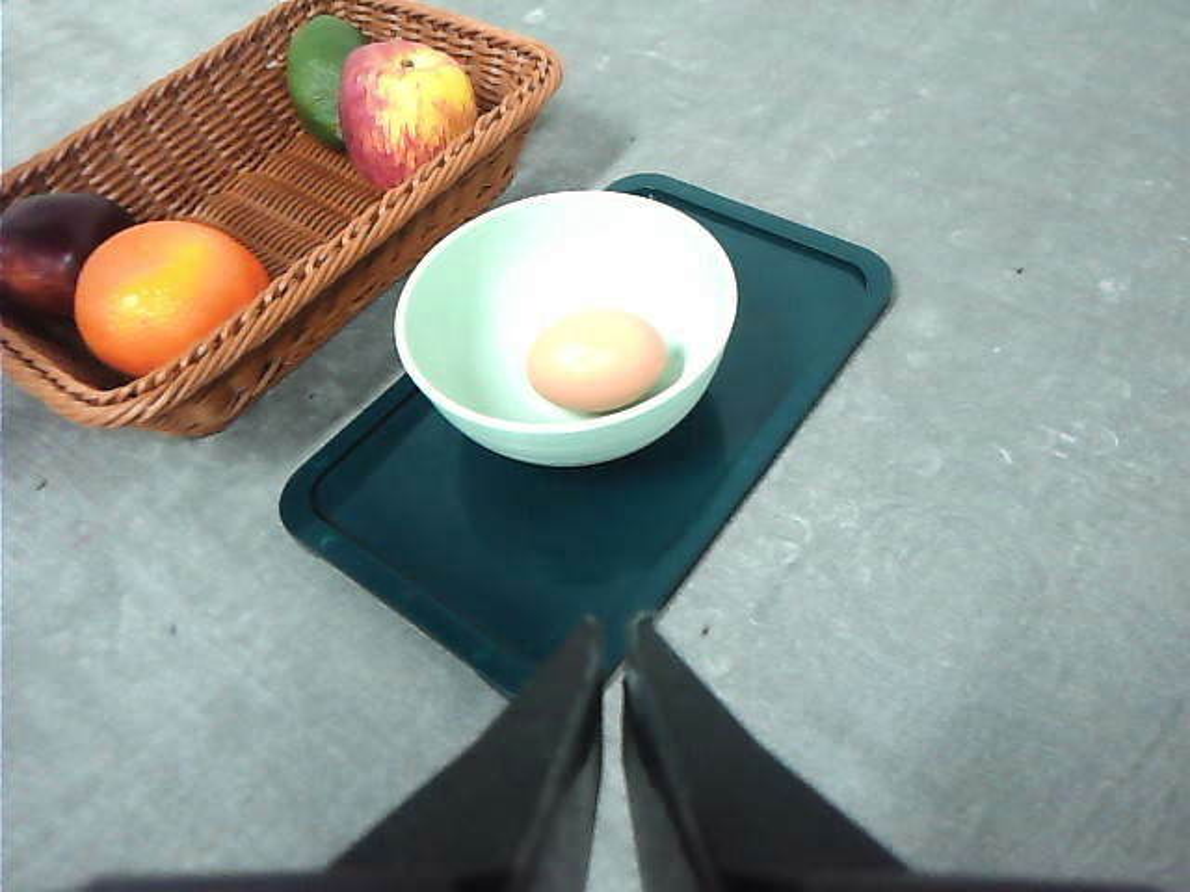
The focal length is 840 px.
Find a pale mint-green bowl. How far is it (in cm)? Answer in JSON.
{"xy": [465, 331], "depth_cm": 35.7}
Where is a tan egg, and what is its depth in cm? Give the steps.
Pixel: (595, 359)
Opposite edges: (527, 362), (670, 362)
Span in the image = 670 − 527 = 143 px
Real span ≈ 5.9 cm
Depth = focal length × real span ÷ span in the image = 840 × 5.9 ÷ 143 = 34.7 cm
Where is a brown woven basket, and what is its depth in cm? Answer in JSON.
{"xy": [177, 398], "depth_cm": 32.5}
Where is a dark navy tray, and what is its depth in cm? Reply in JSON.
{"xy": [781, 352], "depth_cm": 38.2}
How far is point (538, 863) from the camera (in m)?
0.07
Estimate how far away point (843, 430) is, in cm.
35.9
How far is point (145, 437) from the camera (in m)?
0.39
